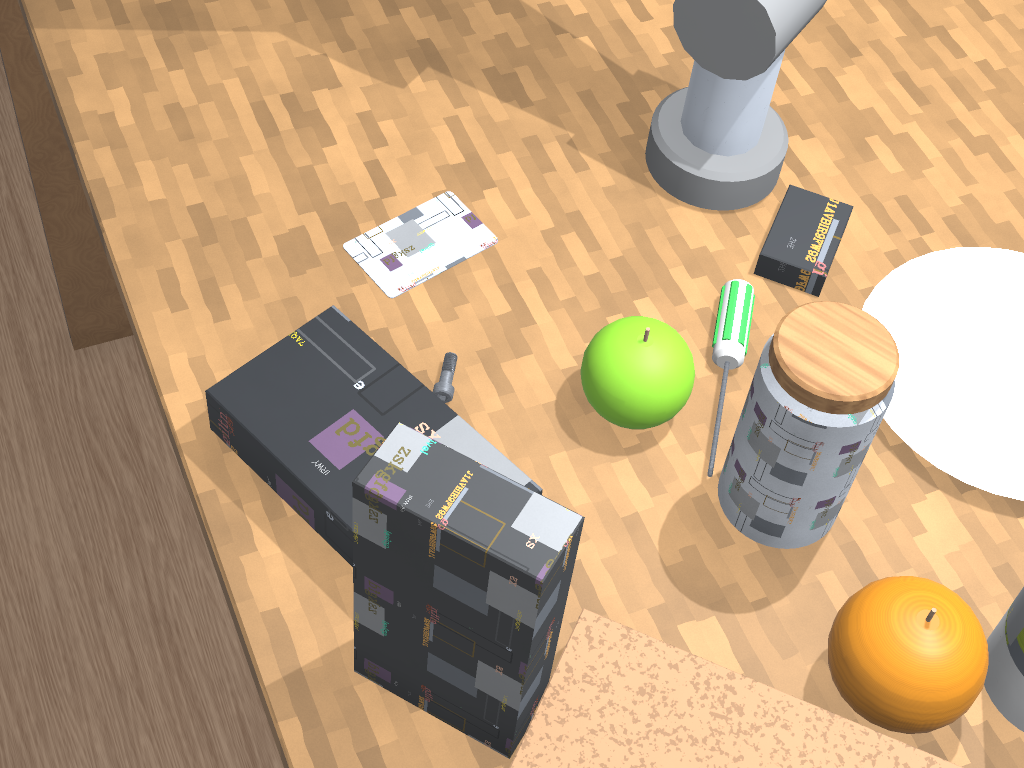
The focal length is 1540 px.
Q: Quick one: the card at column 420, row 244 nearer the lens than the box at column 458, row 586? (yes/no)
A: No.
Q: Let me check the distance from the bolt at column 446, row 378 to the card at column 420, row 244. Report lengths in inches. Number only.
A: 5
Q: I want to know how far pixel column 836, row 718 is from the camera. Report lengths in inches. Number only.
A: 30
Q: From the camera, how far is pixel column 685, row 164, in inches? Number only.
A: 39
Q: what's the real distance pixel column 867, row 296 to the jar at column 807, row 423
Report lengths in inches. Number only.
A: 10
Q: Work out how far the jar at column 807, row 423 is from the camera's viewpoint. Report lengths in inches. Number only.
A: 30
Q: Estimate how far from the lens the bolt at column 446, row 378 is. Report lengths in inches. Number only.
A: 36
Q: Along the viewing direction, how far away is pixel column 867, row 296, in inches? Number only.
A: 39
